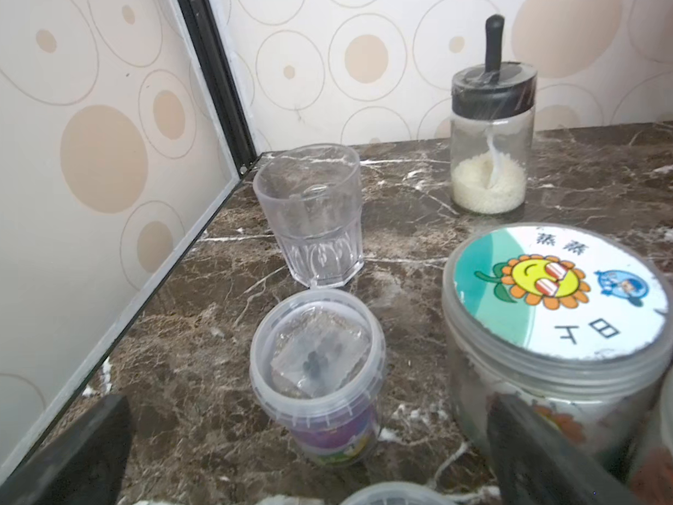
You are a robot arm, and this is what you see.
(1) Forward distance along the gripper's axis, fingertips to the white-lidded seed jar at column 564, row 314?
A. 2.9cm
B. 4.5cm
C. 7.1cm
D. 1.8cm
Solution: B. 4.5cm
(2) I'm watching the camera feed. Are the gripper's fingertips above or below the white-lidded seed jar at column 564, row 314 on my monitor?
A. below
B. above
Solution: A. below
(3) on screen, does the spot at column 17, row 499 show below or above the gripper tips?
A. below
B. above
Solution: A. below
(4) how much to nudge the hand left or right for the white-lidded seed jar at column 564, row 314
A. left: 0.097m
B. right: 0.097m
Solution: B. right: 0.097m
